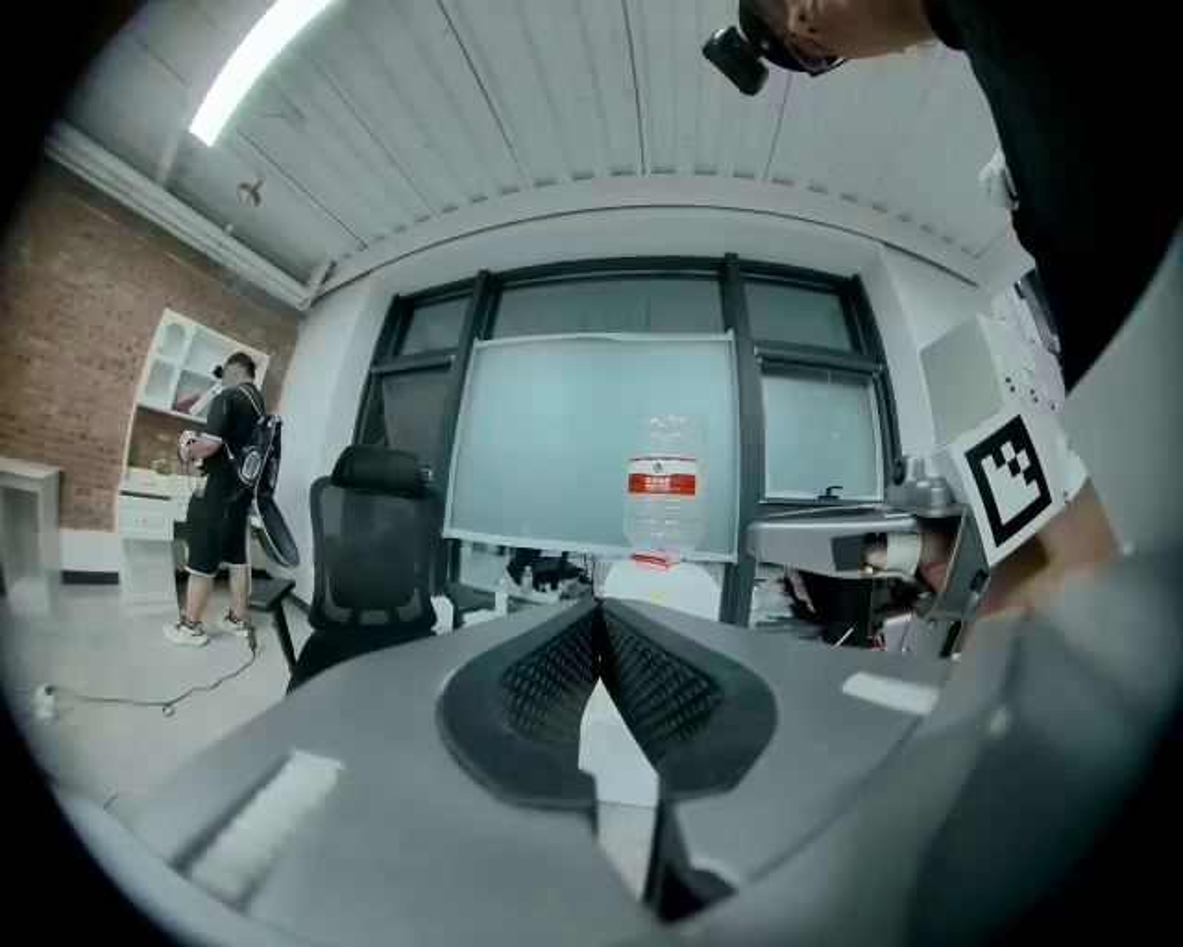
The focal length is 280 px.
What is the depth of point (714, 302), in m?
1.50
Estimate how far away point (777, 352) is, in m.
1.24
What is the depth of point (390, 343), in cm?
182.8
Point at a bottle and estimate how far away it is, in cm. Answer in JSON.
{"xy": [668, 465], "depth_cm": 71.7}
